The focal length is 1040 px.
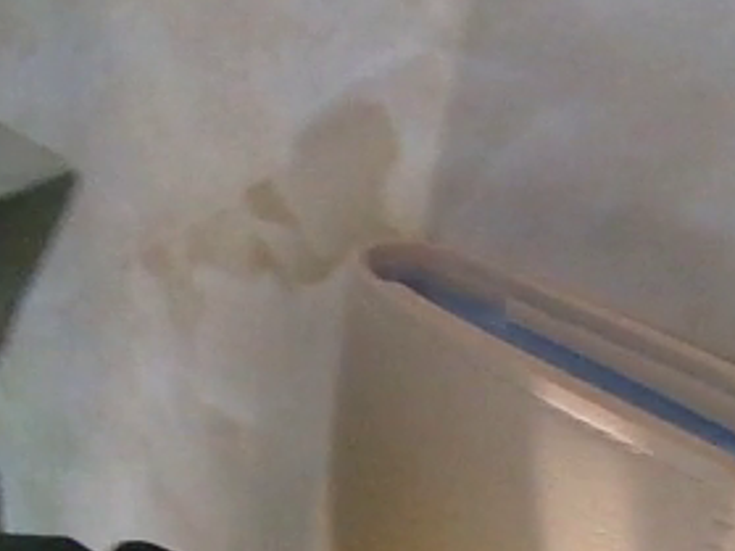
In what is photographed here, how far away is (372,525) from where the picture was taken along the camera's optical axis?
154 millimetres

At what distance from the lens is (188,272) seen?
8.23 inches

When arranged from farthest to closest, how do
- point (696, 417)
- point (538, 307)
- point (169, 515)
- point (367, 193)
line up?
point (169, 515), point (367, 193), point (538, 307), point (696, 417)

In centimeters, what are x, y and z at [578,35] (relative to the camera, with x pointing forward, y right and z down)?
(14.0, 2.9, -3.2)

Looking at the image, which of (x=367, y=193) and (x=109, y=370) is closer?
(x=367, y=193)

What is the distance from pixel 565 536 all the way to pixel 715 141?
0.173 feet

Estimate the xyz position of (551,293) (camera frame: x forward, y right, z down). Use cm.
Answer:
(14.7, 2.7, 0.3)

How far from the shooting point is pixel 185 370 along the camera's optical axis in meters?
0.214

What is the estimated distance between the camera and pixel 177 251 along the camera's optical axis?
0.211m

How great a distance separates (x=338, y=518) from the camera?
0.531 feet

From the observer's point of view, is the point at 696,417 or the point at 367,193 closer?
the point at 696,417

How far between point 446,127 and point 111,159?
91mm

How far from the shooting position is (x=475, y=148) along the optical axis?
0.507 ft

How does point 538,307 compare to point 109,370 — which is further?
point 109,370

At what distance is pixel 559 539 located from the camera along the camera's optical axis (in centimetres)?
12.4

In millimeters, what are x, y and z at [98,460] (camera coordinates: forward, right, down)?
(243, -60, 42)

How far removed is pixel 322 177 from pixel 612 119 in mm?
58

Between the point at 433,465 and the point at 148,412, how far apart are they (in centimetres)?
10.1

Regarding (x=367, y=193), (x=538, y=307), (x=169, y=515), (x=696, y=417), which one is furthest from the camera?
(x=169, y=515)

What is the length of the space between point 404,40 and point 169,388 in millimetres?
94

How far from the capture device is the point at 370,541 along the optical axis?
0.507ft

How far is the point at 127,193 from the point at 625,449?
5.32 inches

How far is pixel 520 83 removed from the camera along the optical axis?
0.147 metres
